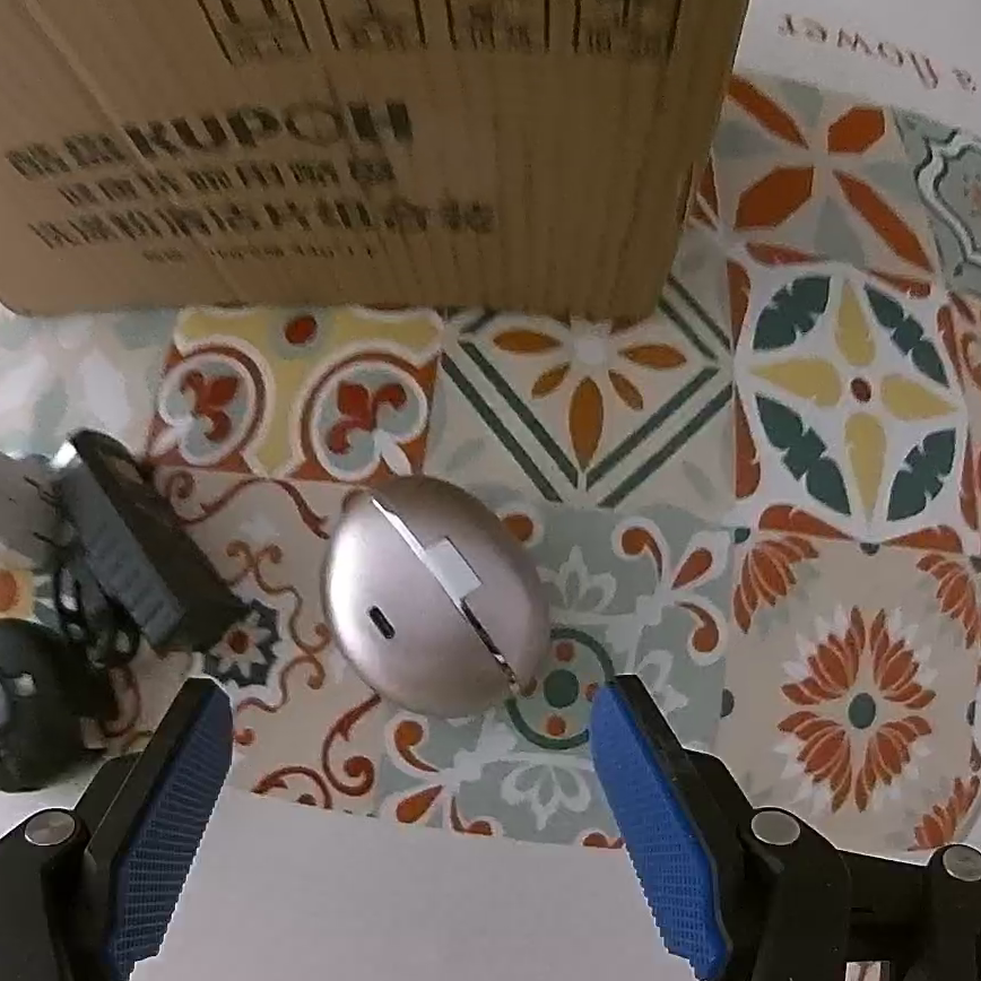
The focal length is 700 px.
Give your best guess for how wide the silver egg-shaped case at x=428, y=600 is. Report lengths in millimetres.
51 mm
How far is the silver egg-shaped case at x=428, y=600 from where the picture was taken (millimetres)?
160 mm
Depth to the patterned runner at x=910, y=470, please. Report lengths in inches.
7.0 in
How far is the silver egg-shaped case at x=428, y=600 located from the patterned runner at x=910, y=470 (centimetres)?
15.7 cm
